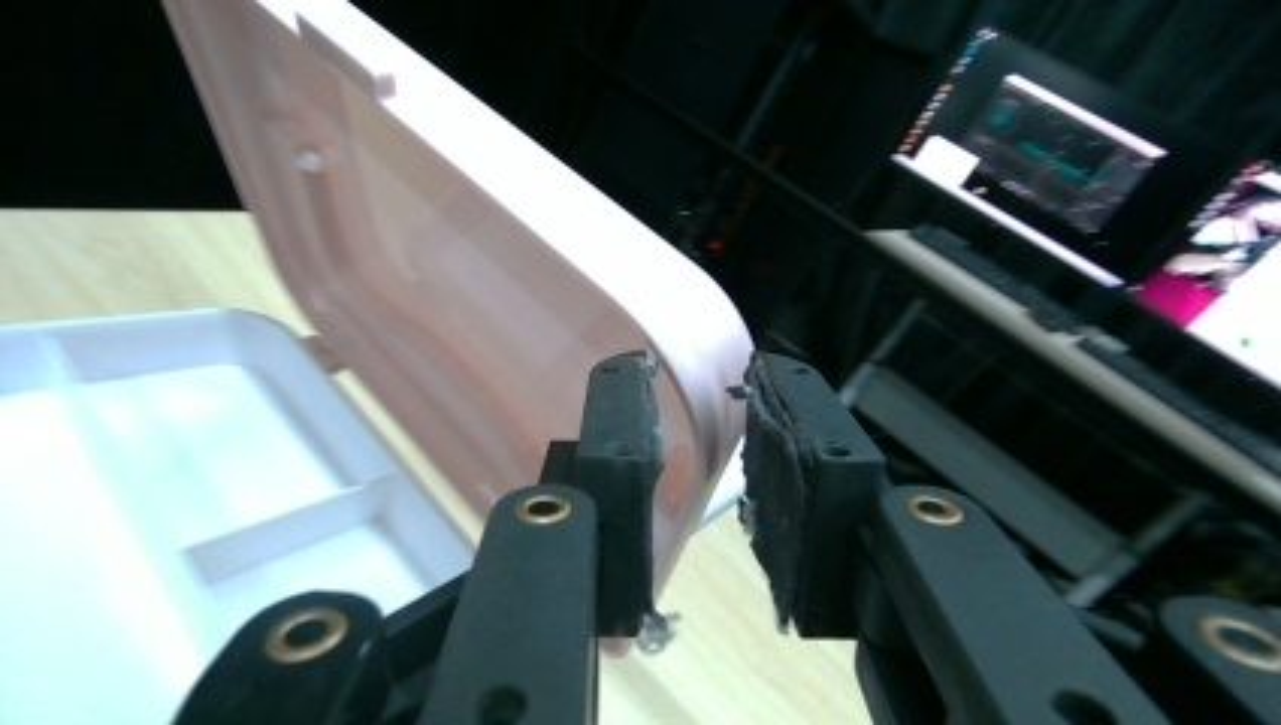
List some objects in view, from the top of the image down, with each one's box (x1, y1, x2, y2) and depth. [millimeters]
computer monitor: [894, 30, 1227, 287], 1668 mm
computer monitor: [1136, 160, 1281, 387], 1531 mm
black keyboard: [909, 224, 1085, 332], 1745 mm
black keyboard: [1079, 338, 1281, 474], 1365 mm

